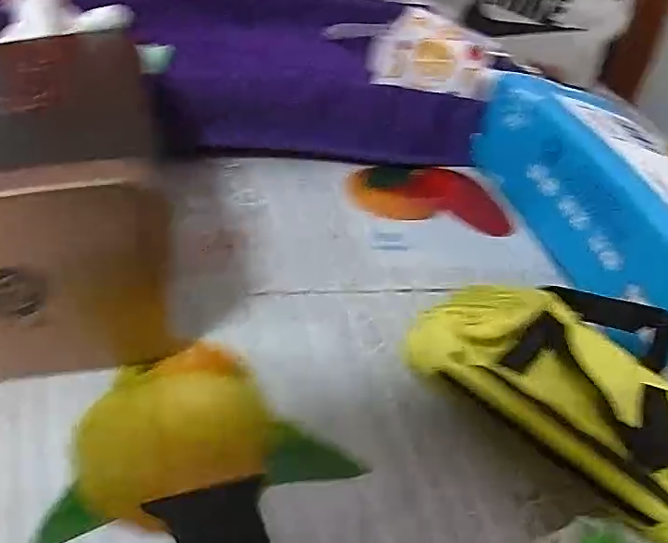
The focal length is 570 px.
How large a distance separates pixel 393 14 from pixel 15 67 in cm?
34.1

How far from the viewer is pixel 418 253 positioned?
227mm

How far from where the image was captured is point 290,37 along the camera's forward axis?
39.8 centimetres

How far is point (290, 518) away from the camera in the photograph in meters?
0.130

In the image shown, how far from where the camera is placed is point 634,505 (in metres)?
0.131

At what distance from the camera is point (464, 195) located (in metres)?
0.273

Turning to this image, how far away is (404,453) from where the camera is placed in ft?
0.499

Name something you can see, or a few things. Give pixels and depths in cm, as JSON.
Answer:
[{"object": "gold-ended dark box", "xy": [15, 219], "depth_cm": 11.4}]

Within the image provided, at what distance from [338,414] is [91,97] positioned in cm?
11.5

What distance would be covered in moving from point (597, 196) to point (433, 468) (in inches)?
5.48

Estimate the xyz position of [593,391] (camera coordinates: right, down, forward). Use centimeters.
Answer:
(8.1, 3.2, 16.1)

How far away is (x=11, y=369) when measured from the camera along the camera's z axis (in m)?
0.139

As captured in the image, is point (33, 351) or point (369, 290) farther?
point (369, 290)

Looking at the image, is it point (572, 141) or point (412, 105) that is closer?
point (572, 141)

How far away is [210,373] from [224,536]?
51mm

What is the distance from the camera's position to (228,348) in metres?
0.167

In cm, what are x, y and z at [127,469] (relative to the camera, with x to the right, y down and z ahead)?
(-5.2, 4.8, 12.9)

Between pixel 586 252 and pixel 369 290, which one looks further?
pixel 586 252
